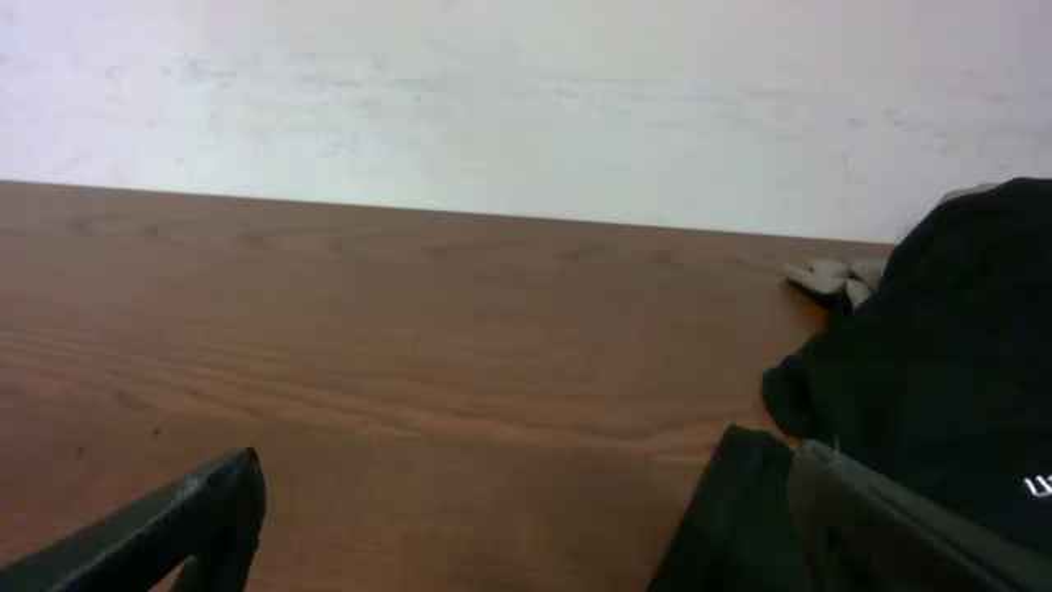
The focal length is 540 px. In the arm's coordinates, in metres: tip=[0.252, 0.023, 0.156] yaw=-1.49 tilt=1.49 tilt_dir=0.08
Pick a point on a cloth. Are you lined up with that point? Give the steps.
Cloth: at (918, 385)
Spot straight below the gripper: below the image
Gap right in the image ≈ 0.209 m
Gap up in the image ≈ 0.155 m
Image right, in the arm's axes = (cos(yaw), sin(yaw)) = (cos(-1.49), sin(-1.49)) = (0.081, -0.997)
Image up, in the arm's axes = (-sin(yaw), cos(yaw)) = (0.997, 0.081)
Move = gap right * image right + gap up * image up = 0.209 * (0.081, -0.997) + 0.155 * (0.997, 0.081) = (0.171, -0.196) m
Target = tip + move = (0.252, 0.023) + (0.171, -0.196) = (0.423, -0.173) m
Distance to move = sqrt(0.171^2 + (-0.196)^2) = 0.260 m
Lined up (within 0.02 m)? 0.260 >= 0.02, so no
